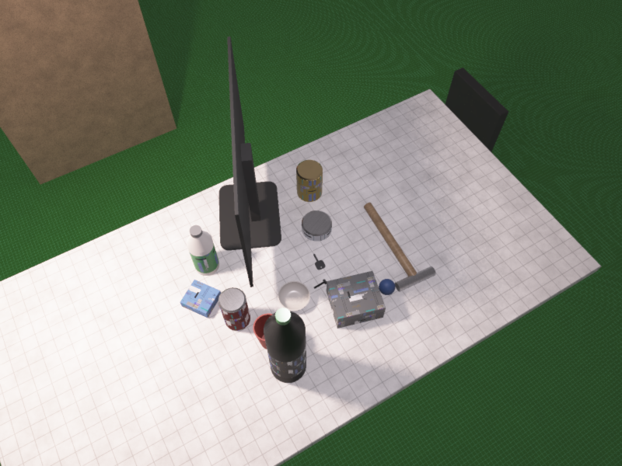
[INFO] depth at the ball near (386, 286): 1.43 m.
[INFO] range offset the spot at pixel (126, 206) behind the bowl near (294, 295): 1.17 m.
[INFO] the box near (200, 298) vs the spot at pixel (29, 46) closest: The box near (200, 298).
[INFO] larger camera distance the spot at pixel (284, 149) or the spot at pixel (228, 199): The spot at pixel (284, 149).
